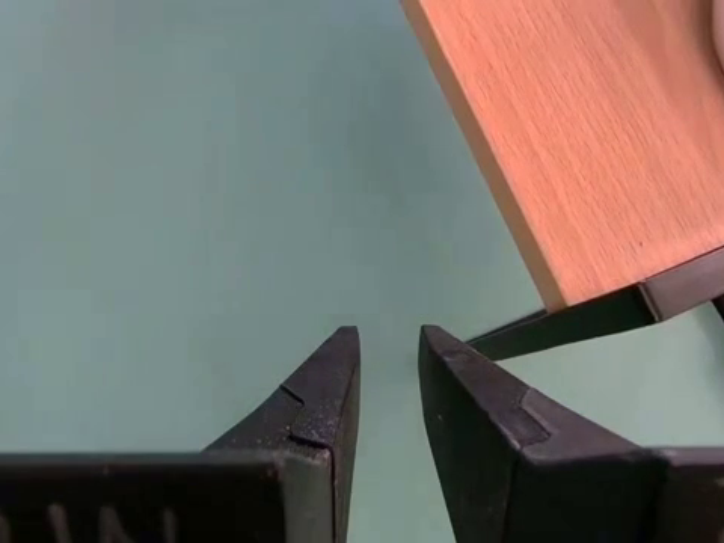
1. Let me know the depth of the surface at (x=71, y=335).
Approximately 270 millimeters
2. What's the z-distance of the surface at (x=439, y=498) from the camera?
Approximately 282 millimeters
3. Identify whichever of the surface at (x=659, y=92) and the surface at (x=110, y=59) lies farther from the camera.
The surface at (x=110, y=59)
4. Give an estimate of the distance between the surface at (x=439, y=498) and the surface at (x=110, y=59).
Approximately 343 millimeters
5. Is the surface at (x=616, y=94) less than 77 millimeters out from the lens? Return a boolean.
False
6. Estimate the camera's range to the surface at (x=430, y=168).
Approximately 335 millimeters
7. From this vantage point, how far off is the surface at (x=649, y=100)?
Approximately 184 millimeters
